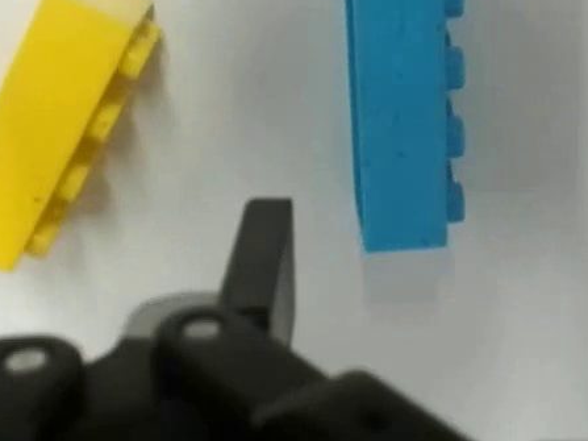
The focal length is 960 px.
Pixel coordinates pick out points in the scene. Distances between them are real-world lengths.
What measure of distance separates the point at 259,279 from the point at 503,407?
164 mm

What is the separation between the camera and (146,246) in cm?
25.3

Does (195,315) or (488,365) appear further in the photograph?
(488,365)

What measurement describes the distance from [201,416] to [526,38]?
155 mm

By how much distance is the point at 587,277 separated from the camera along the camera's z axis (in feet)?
0.841

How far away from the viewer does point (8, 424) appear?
0.100 meters

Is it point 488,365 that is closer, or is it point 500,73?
point 500,73

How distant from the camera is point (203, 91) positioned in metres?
0.237

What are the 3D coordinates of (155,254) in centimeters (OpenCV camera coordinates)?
(-3.5, 0.9, 25.4)

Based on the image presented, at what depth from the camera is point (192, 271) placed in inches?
10.08

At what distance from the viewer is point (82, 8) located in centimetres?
19.9

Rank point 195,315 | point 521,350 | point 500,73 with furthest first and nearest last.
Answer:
point 521,350, point 500,73, point 195,315

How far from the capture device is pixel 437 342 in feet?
0.868

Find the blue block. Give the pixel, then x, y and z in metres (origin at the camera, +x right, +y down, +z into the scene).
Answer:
(399, 100), at (0.023, -0.026, 0.205)

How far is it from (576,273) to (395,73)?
8.9 cm

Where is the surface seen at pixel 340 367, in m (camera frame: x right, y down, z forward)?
(0.013, 0.041, 0.268)

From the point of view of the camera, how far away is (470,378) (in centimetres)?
26.9

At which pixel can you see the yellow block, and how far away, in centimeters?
(41, 115), 20.7 centimeters

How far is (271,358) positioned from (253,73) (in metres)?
0.135
